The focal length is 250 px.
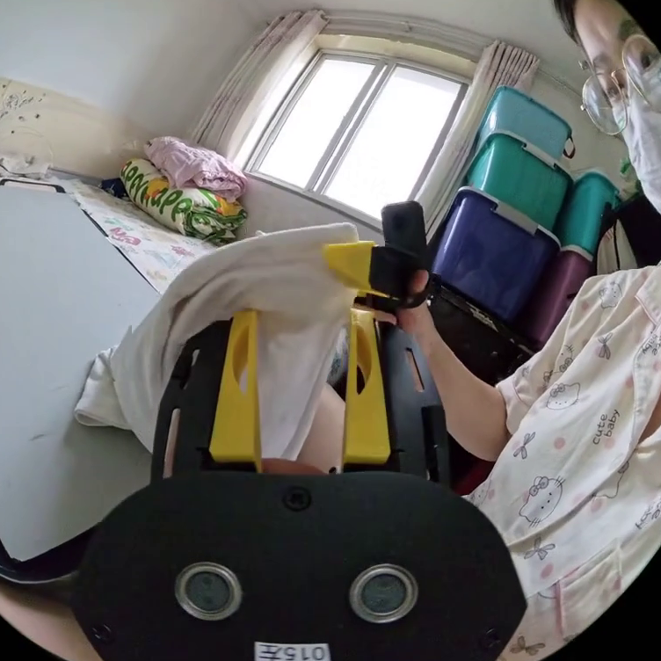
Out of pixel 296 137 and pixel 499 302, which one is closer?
pixel 499 302

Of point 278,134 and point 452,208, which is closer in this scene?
point 452,208

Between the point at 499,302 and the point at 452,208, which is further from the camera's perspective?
the point at 452,208

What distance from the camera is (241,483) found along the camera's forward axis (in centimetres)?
5.0

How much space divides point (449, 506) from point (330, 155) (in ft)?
8.344

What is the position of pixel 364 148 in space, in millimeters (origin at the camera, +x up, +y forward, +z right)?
(1650, 1885, 356)

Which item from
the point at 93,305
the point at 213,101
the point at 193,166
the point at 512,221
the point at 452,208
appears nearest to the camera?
the point at 93,305

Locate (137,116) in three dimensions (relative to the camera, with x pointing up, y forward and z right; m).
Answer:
(2.173, 1.376, -1.938)

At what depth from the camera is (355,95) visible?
1781mm

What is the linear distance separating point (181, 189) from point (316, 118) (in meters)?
1.637

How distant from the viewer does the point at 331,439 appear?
21.09 inches

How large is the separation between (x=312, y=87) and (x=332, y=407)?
10.334ft

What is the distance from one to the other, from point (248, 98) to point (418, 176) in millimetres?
1867

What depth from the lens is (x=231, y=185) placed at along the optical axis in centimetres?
172.0

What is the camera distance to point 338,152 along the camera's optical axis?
6.335ft

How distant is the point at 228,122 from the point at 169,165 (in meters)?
0.972

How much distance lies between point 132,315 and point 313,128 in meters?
2.561

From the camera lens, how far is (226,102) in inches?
68.95

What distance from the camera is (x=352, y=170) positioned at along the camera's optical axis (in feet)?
6.433

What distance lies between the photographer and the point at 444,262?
987mm

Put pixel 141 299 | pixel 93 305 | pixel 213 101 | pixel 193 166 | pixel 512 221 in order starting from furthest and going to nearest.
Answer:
pixel 213 101, pixel 193 166, pixel 512 221, pixel 141 299, pixel 93 305

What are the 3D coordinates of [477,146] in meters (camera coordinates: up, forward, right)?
(1.164, 1.185, 1.018)

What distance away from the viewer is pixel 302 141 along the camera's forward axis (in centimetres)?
205.4
